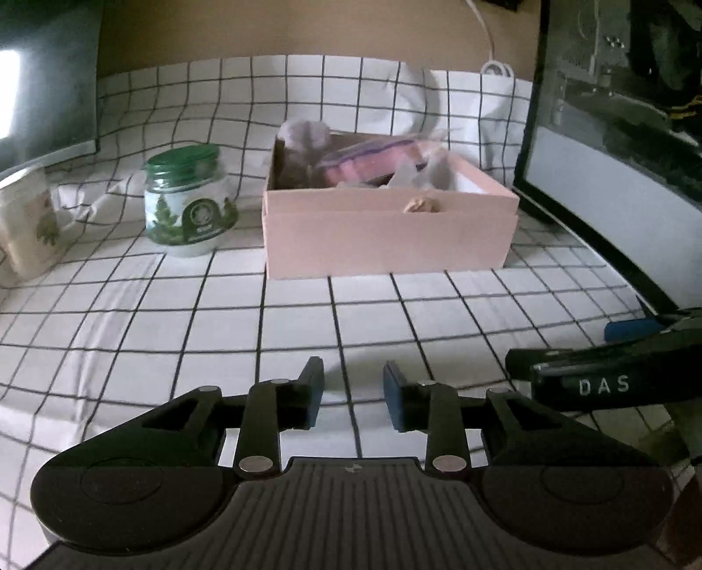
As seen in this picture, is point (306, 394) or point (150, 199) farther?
point (150, 199)

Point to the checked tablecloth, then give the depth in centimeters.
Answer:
[220, 316], 19.8 centimeters

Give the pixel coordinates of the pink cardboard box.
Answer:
[386, 237]

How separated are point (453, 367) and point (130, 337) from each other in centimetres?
20.0

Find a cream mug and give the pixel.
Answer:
(26,219)

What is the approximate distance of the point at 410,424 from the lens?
0.095 metres

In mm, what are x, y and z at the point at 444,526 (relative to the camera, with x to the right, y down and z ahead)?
(15, 39, 43)

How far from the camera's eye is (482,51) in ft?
1.120

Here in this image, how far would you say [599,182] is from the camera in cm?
25.9

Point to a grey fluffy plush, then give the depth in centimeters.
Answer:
(306, 130), 30.7 centimeters

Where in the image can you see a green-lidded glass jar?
(186, 201)

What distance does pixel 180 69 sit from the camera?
320 millimetres

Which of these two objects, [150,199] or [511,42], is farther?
[511,42]

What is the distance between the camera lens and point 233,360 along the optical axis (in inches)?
6.74

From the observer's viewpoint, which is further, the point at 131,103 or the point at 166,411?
the point at 131,103

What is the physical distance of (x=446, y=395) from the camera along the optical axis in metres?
0.090

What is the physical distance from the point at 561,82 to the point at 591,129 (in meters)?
0.080

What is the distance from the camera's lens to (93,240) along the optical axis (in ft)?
0.873

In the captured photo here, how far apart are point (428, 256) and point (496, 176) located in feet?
0.920

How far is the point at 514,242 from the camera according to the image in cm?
31.0

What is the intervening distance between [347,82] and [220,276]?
29.0cm

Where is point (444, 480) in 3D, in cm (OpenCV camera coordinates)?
(1.8, 3.8, 5.6)
